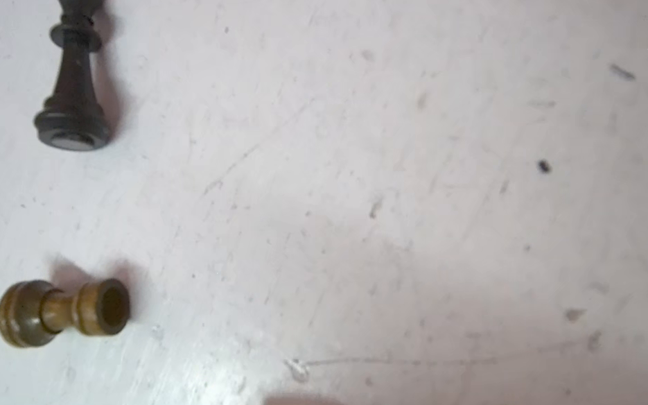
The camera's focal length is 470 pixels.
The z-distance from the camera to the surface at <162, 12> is 4.7 inches.
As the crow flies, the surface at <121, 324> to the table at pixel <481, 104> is 3.7 inches.
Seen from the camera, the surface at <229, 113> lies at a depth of 4.3 inches.
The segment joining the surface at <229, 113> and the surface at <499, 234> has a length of 2.5 inches.
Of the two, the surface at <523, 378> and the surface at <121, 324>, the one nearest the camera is the surface at <523, 378>.
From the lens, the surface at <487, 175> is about 3.7 inches away.
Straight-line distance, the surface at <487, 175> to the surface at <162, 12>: 3.4 inches.
